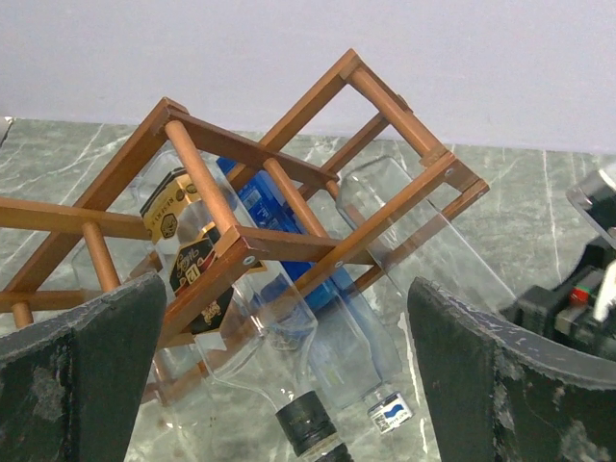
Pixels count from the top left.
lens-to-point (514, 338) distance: 9.1 centimetres
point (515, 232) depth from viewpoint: 55.9 centimetres
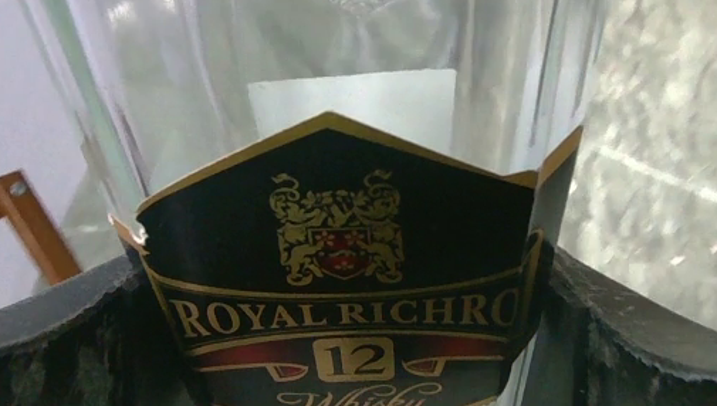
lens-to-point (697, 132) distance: 31.0 centimetres
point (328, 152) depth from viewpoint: 8.4 centimetres
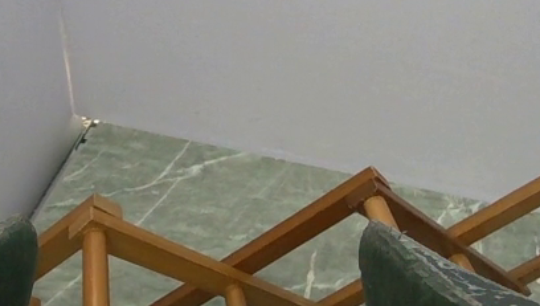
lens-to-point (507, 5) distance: 51.6 centimetres
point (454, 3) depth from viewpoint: 52.3 centimetres
